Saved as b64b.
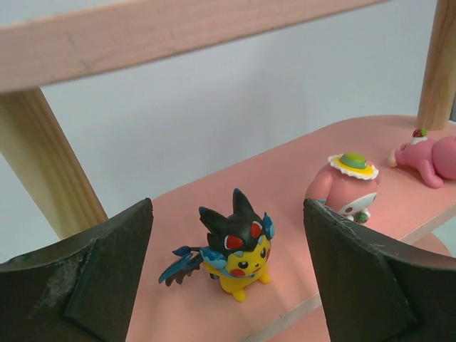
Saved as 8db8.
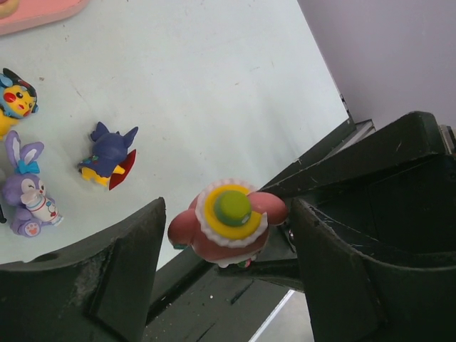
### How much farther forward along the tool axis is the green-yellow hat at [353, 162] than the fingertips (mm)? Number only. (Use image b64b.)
39

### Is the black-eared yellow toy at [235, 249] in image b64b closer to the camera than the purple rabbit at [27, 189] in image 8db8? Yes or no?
Yes.

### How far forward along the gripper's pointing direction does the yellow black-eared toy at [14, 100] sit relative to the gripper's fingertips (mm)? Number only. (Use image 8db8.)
125

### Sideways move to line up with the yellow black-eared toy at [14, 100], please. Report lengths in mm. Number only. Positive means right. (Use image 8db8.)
-189

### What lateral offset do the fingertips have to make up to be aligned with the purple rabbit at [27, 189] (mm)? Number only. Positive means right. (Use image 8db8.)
-176

